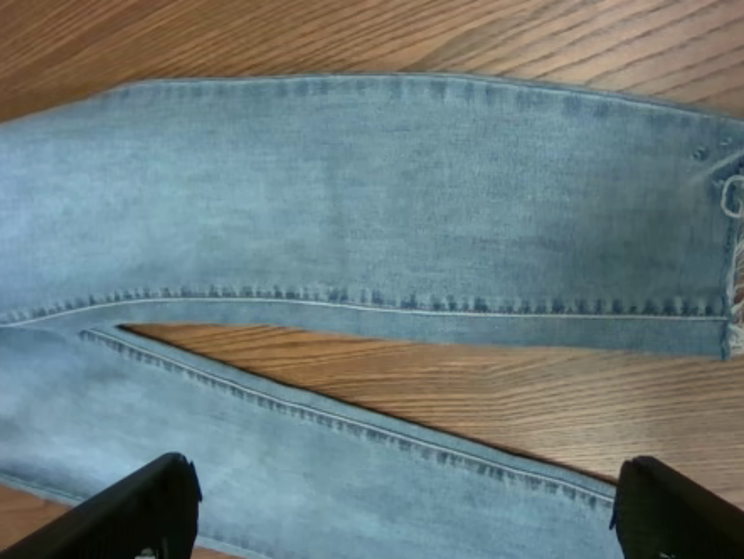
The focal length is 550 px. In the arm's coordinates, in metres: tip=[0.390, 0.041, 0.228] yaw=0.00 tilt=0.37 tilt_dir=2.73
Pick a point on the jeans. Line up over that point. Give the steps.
Jeans: at (450, 209)
Spot straight below the gripper: (548, 235)
Offset right in the image ≈ -0.059 m
Offset up in the image ≈ 0.011 m
Image right, in the arm's axes = (cos(yaw), sin(yaw)) = (cos(0.00), sin(0.00)) = (1.000, 0.000)
Image up, in the arm's axes = (-sin(yaw), cos(yaw)) = (0.000, 1.000)
Move = offset right * image right + offset up * image up = -0.059 * (1.000, 0.000) + 0.011 * (0.000, 1.000) = (-0.059, 0.011) m
New position = tip + move = (0.390, 0.041) + (-0.059, 0.011) = (0.331, 0.052) m
Distance to move = sqrt((-0.059)^2 + 0.011^2) = 0.060 m
Lined up to begin with (within 0.02 m)? 0.060 >= 0.02, so no
